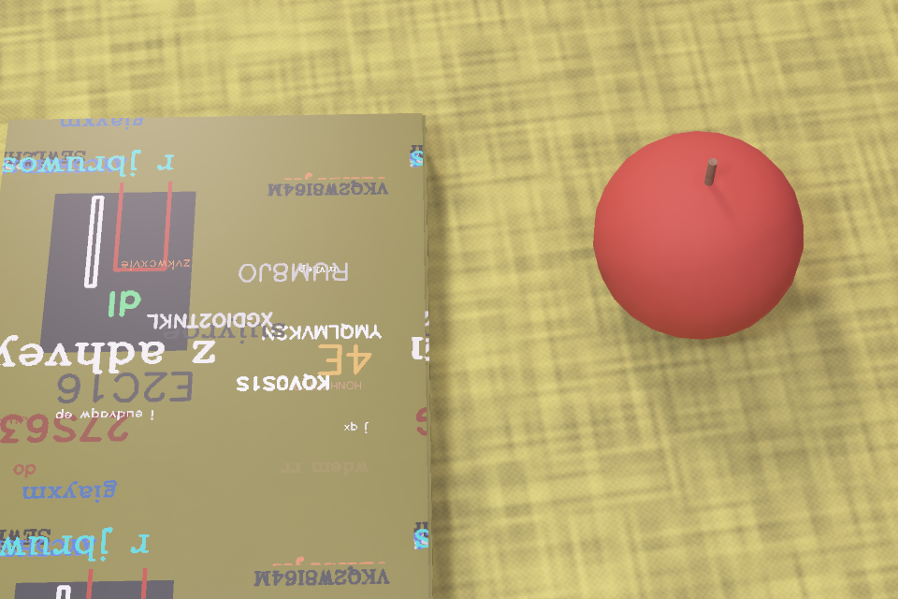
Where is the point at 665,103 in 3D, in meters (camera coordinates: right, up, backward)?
(0.070, 0.063, -0.619)

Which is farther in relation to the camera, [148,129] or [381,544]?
[148,129]

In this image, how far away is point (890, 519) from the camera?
545 millimetres

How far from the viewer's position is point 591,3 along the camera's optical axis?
639mm

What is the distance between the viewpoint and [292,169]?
58.2 cm

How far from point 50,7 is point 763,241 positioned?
256mm

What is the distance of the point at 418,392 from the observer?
0.543 metres

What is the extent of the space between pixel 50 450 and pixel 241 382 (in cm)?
5.6

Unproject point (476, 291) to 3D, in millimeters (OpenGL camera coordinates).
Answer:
(8, 2, -583)

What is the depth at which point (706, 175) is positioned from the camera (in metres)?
0.532

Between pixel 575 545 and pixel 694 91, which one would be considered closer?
pixel 575 545

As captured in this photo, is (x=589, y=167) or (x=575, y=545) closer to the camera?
(x=575, y=545)

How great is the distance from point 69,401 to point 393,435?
3.63 inches

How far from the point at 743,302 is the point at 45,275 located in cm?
20.2

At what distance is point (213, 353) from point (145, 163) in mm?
70

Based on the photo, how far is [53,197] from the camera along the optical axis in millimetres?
577

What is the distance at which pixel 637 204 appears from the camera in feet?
1.769

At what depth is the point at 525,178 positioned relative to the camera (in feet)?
1.982

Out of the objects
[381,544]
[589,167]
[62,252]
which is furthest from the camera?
[589,167]

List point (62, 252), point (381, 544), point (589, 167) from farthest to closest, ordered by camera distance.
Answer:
point (589, 167) > point (62, 252) > point (381, 544)

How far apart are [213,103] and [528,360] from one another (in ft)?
0.449

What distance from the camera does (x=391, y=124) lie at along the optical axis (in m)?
0.590

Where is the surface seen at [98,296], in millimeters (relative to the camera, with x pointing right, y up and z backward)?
(-102, 1, -559)
